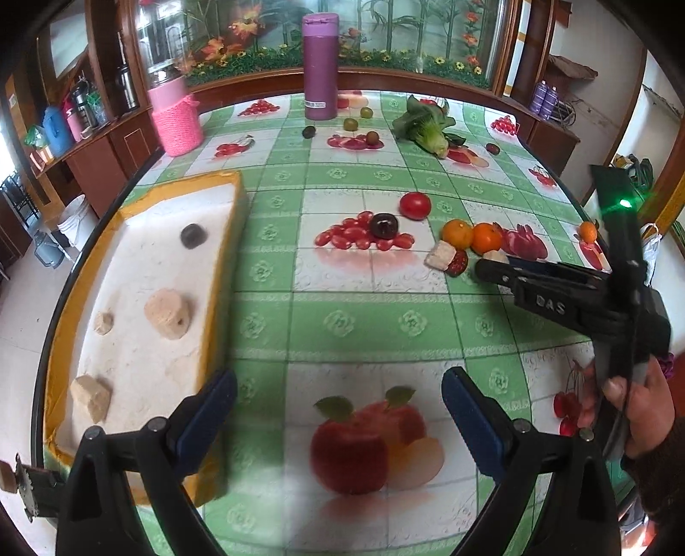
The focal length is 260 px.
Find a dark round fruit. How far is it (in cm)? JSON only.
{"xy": [384, 224], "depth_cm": 23.2}
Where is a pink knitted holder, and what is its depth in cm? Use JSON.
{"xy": [177, 124], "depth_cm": 30.5}
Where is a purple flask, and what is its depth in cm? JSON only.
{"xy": [322, 105], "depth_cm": 38.6}
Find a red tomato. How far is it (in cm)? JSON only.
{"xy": [415, 205], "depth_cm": 24.4}
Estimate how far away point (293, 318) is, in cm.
20.1
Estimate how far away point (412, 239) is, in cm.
24.8
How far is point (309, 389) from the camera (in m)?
0.17
